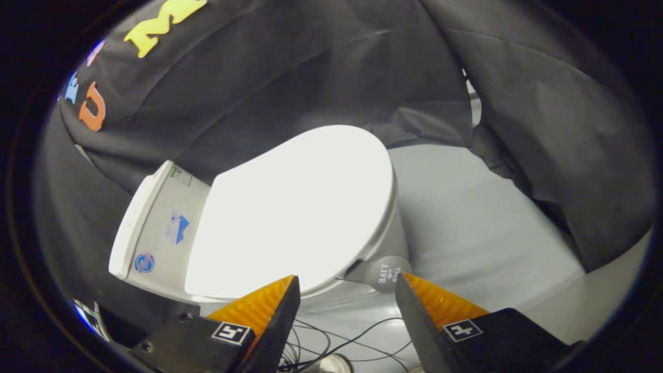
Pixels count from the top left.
[INFO] distance camera to the floor at <480, 232> (mm): 486
[INFO] range point <382, 330> to the floor at <480, 232> (mm): 422
[INFO] nearer to lens (point <192, 127> / point <337, 351>): point <337, 351>
[INFO] point <448, 197> depth (mm): 619
[INFO] sensor-to-point <382, 330> distance (mm): 408
[INFO] point <381, 344> depth (mm): 378
[INFO] point <218, 178> camera depth (mm): 510
